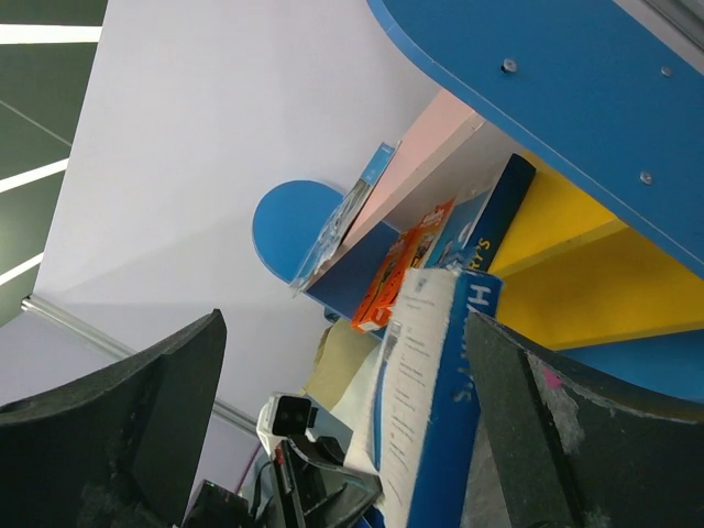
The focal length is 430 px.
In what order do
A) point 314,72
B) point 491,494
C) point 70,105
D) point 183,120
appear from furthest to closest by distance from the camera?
point 70,105 > point 183,120 > point 314,72 > point 491,494

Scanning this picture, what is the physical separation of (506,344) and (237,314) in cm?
94.2

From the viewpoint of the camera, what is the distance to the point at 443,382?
0.881ft

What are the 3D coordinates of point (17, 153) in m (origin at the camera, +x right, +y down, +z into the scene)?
(-1.861, -0.623, 2.377)

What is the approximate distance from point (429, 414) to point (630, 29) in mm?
358

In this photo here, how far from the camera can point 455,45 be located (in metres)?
0.279

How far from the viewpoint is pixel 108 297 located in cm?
102.8

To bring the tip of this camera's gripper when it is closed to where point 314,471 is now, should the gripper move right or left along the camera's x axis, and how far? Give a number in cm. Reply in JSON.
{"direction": "left", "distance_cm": 3.0}

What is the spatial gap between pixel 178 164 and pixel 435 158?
25.39 inches

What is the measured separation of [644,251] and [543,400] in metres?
0.452

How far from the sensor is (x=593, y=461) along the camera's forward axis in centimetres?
7.3

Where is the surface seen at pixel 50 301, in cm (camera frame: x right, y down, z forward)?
(-74.9, 9.2, 106.2)

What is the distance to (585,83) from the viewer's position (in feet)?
1.031

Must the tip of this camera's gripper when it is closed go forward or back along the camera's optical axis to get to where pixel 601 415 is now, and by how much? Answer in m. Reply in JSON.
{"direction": "back", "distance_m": 0.078}

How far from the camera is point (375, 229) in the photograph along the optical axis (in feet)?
2.614

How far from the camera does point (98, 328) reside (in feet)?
3.547

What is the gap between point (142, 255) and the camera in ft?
3.138

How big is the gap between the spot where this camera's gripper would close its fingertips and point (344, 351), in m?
0.739

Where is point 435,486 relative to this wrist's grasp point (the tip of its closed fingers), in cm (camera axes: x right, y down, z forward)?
(5.6, 12.0, 12.3)

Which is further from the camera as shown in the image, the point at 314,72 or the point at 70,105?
the point at 70,105

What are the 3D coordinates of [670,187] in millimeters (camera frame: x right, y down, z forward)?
(236, -57, 314)

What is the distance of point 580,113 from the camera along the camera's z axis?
0.301 metres

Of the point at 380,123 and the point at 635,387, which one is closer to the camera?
the point at 635,387

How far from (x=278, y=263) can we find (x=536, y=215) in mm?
430

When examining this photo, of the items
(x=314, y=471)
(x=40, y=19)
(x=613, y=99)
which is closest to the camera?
(x=613, y=99)

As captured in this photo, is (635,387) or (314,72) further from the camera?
(314,72)

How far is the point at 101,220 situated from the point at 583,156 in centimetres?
94.2
